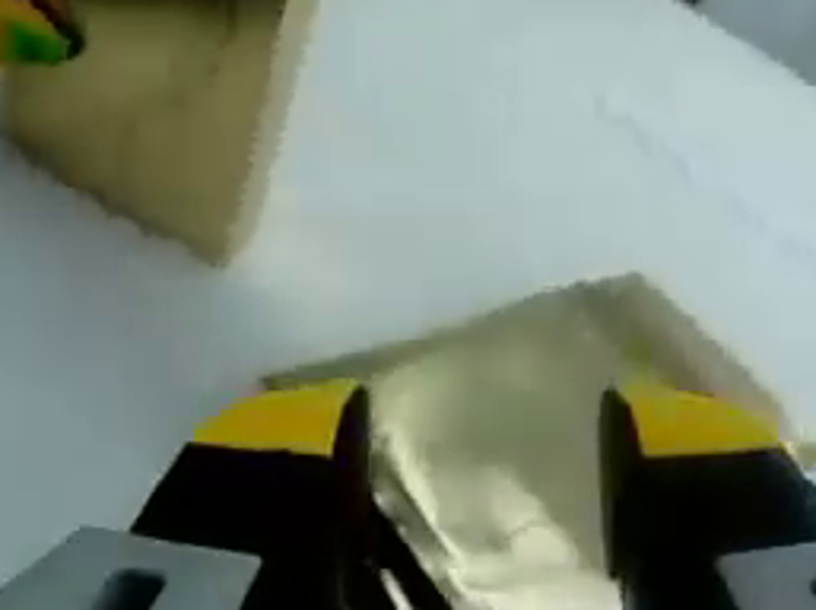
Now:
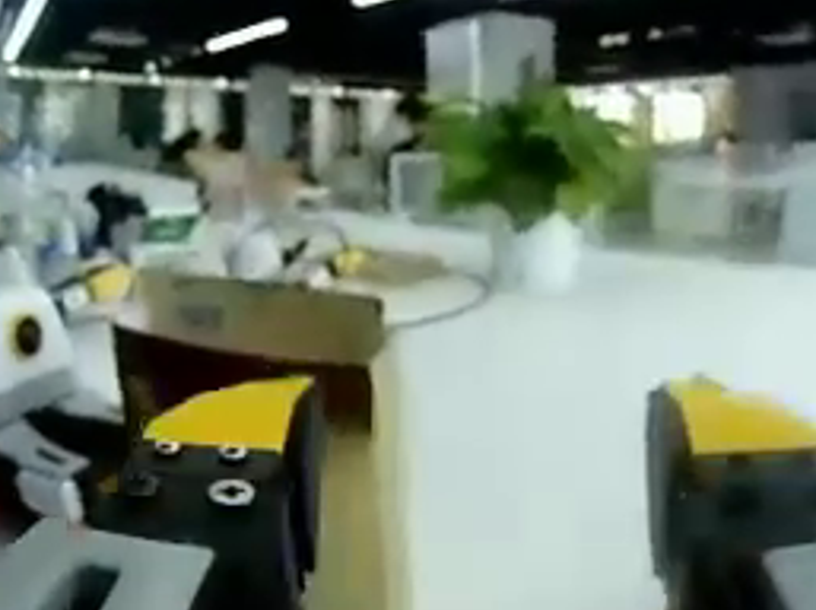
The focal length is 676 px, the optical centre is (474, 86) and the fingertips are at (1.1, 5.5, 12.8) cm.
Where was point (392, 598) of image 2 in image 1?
[244, 201]
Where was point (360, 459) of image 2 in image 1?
[274, 5]
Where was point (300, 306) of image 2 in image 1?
out of view
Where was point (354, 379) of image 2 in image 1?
out of view
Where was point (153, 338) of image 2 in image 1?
out of view
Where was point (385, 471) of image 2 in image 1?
[288, 36]
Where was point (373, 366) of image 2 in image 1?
out of view
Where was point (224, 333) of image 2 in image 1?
out of view
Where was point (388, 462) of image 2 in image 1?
[294, 28]
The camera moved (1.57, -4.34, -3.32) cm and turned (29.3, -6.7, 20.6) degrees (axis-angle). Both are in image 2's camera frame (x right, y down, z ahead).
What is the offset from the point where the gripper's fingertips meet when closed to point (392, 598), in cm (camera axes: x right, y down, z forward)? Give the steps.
Same point in image 1: (244, 201)
Lens distortion: too large to triangulate
Depth by eye: about 22.1 cm
Right of the camera: about -3.4 cm
Down from the camera: about 21.5 cm
From the fingertips = (right, down, depth) - fingertips = (-3.4, 21.5, 22.1) - (1.1, 5.5, 12.8) = (-4.5, 16.0, 9.3) cm
Would closing now pinch that exact spot? no
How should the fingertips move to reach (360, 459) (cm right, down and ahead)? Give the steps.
Same point in image 1: (274, 5)
Lens distortion: too large to triangulate
Depth by eye: about 22.4 cm
Right of the camera: about -4.3 cm
Down from the camera: about 14.0 cm
From the fingertips = (right, down, depth) - fingertips = (-4.3, 14.0, 22.4) - (1.1, 5.5, 12.8) = (-5.4, 8.5, 9.6) cm
Would closing now pinch that exact spot? no
